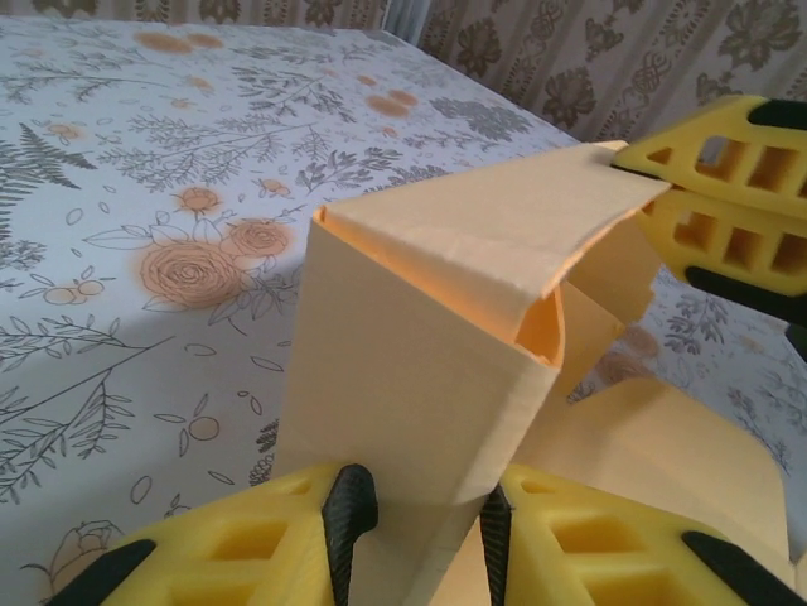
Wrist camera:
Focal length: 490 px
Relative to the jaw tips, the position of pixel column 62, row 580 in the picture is lower.
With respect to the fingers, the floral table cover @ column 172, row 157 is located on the left.
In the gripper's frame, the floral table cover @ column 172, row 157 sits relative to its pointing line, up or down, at 2.7 centimeters up.
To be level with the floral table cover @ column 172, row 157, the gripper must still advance 20.7 centimeters.
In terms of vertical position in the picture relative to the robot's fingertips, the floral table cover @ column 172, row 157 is further up.
